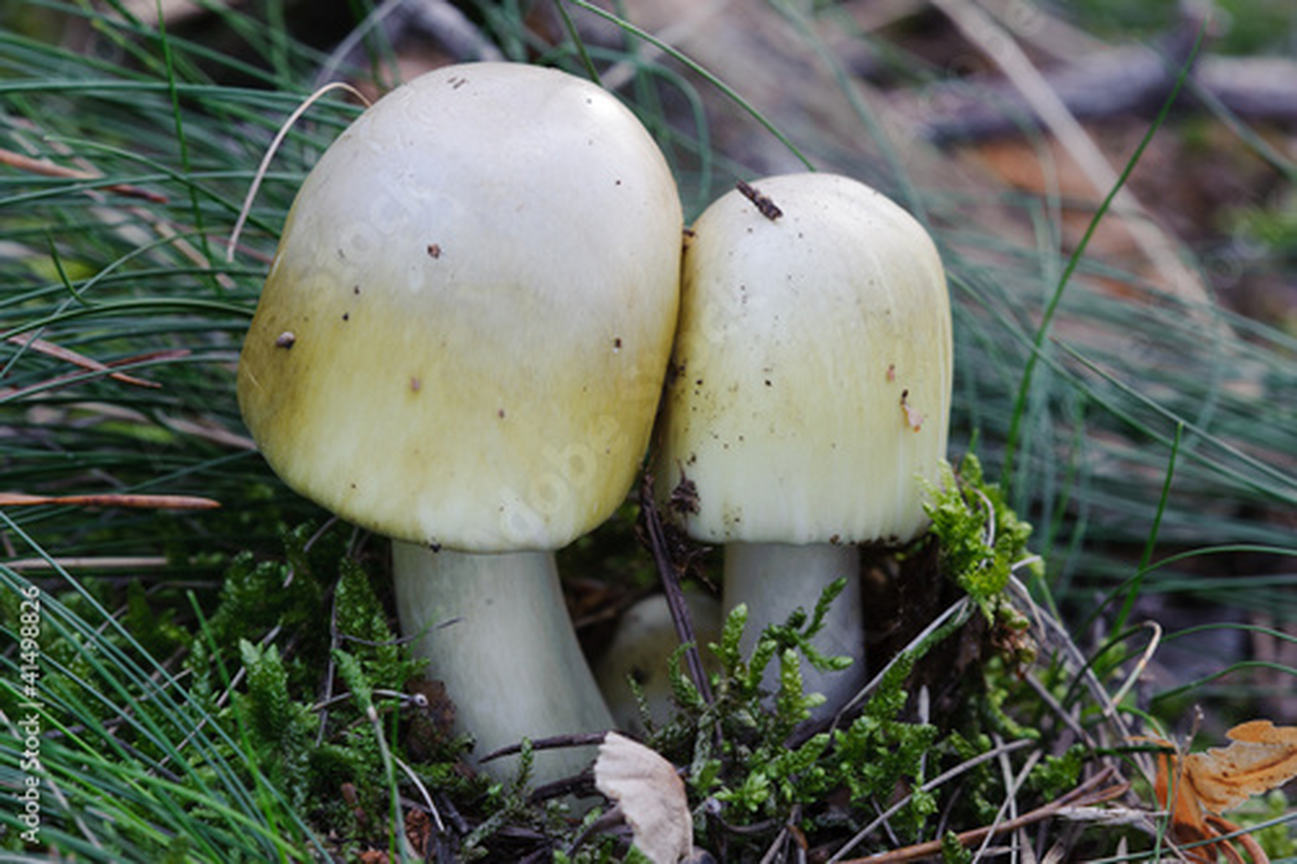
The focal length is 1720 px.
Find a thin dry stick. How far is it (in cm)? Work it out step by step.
Pixel: (1010, 823)
Edge pixels: (831, 860), (1127, 784)
Size in the image = sqrt((1127 - 831)**2 + (860 - 784)**2) = 306 px
Actual size ~ 3.8 cm
Depth = focal length * actual size / size in the image = 1720 * 3.8 / 306 = 21.4 cm
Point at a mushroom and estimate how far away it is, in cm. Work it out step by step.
Pixel: (473, 364)
Edge pixels: (473, 68), (494, 774)
Size in the image = sqrt((494 - 473)**2 + (774 - 68)**2) = 706 px
Actual size ~ 7.5 cm
Depth = focal length * actual size / size in the image = 1720 * 7.5 / 706 = 18.3 cm
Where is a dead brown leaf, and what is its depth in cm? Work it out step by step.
Pixel: (647, 797)
Edge pixels: (608, 735), (683, 857)
Size in the image = sqrt((683 - 608)**2 + (857 - 735)**2) = 143 px
Actual size ~ 1.5 cm
Depth = focal length * actual size / size in the image = 1720 * 1.5 / 143 = 18.0 cm
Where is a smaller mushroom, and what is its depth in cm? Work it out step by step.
Pixel: (805, 398)
Edge pixels: (815, 175), (826, 709)
Size in the image = sqrt((826 - 815)**2 + (709 - 175)**2) = 534 px
Actual size ~ 6.0 cm
Depth = focal length * actual size / size in the image = 1720 * 6.0 / 534 = 19.3 cm
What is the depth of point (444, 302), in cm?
17.8
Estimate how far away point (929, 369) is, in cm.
19.7
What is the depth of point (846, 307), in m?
0.190
